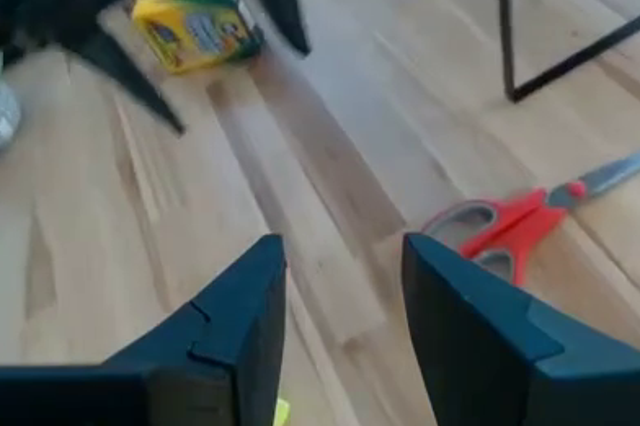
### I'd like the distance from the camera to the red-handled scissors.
33.4cm.

